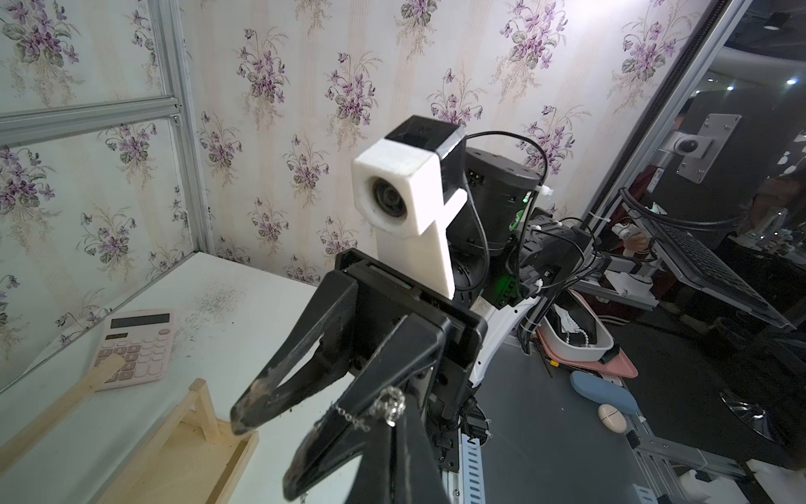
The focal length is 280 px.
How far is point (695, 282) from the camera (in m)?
0.534
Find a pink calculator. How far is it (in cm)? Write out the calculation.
Position in the image: (138, 333)
Endpoints: (129, 311), (138, 383)
Size in pixels = √((138 - 129)² + (383 - 311)²) = 73 px
Real size ≈ 15.2 cm
Distance = focal length · real size / size in pixels = 280 · 15.2 / 73 = 58.3 cm
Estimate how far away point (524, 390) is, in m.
0.710
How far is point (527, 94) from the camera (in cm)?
59.2
